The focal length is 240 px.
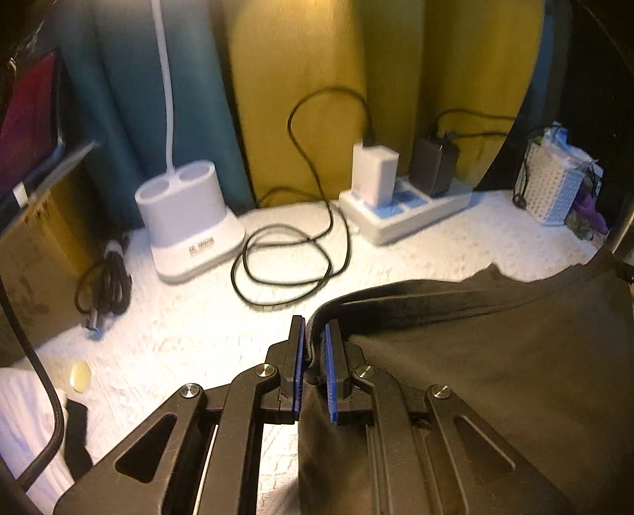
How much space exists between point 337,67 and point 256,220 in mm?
185

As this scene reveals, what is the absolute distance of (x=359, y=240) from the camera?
0.248 m

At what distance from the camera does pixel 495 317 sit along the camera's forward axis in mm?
163

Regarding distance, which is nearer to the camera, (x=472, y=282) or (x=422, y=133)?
(x=472, y=282)

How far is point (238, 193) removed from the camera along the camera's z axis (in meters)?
0.270

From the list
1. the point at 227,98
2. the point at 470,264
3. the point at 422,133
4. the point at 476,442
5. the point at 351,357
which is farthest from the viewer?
the point at 422,133

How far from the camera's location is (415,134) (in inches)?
9.73

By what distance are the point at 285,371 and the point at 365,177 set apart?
206 millimetres

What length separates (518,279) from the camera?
0.662ft

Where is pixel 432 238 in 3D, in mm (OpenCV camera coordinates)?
(130, -26, 249)

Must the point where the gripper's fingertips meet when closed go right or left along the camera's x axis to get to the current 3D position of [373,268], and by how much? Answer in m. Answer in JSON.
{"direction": "right", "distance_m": 0.054}

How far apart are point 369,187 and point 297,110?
106 millimetres

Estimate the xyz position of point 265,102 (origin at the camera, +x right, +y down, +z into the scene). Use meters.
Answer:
(-0.047, -0.152, 0.192)

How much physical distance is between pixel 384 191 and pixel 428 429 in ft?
0.714

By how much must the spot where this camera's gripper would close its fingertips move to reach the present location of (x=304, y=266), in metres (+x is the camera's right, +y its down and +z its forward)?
(-0.009, -0.031, 0.093)

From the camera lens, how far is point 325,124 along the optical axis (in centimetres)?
21.2

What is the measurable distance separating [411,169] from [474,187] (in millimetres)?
151

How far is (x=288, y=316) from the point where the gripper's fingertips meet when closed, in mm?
60

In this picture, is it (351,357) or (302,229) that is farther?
(302,229)

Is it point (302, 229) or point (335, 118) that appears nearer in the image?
point (335, 118)

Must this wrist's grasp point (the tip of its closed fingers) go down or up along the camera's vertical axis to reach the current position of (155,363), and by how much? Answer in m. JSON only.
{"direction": "down", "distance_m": 0.045}

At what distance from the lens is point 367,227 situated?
24.0 centimetres

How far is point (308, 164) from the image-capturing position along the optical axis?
0.255 metres

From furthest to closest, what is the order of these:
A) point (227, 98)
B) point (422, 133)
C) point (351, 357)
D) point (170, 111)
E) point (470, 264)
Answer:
1. point (422, 133)
2. point (470, 264)
3. point (227, 98)
4. point (170, 111)
5. point (351, 357)

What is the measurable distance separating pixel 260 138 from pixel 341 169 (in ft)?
0.318

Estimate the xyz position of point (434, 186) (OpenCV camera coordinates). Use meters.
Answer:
(0.138, -0.087, 0.249)

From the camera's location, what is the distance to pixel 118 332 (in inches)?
6.46
